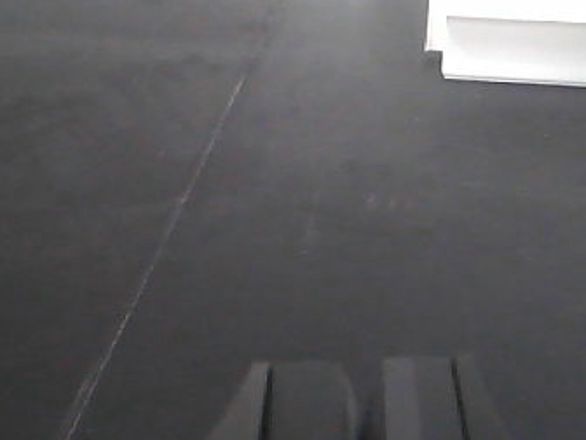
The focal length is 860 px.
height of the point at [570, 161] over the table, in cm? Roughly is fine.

0

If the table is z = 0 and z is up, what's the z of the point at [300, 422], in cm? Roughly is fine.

16

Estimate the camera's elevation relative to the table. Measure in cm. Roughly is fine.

23

